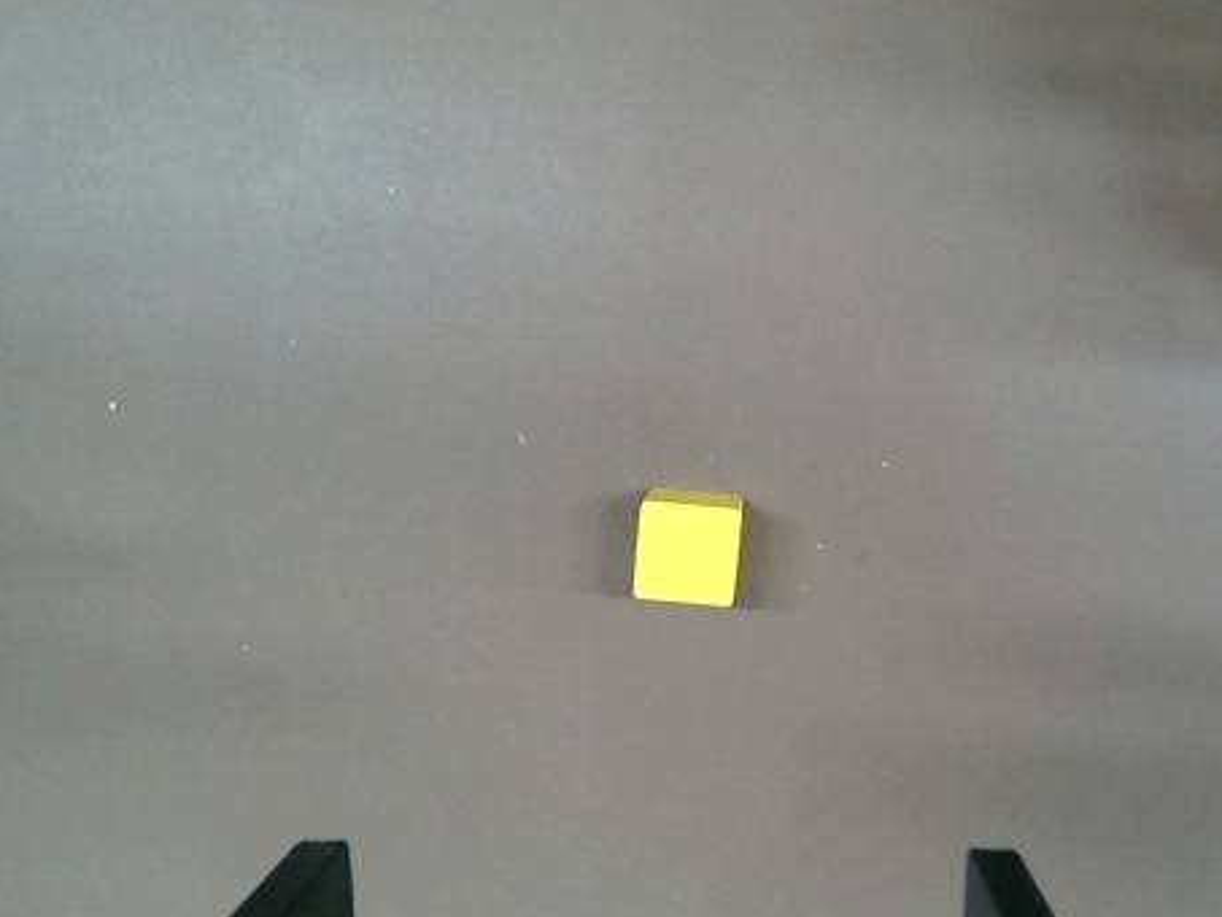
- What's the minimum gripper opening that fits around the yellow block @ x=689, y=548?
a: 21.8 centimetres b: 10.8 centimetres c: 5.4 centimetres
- c
